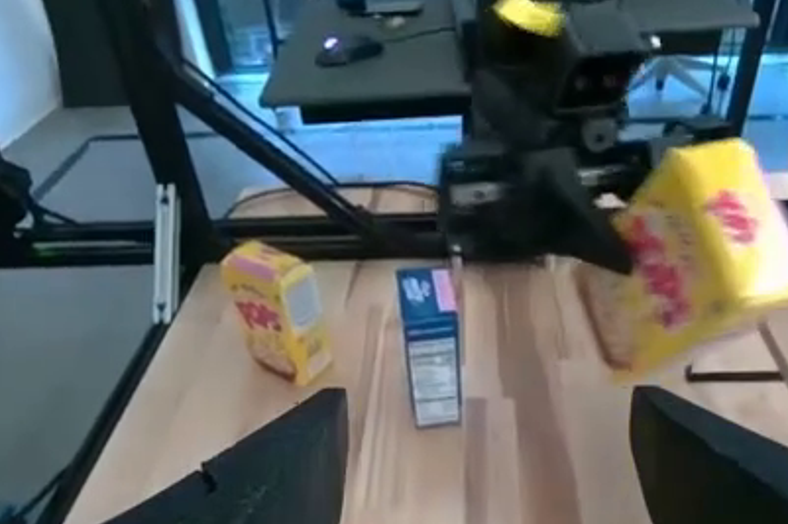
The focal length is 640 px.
Q: Cropping away the half of the image without the yellow cereal box located at (270,279), which half would be kept, right or left?
A: Left.
Q: Within the frame, could more equal-width items be lined up side by side to the left of the yellow cereal box located at (270,279) than to its right?
A: No.
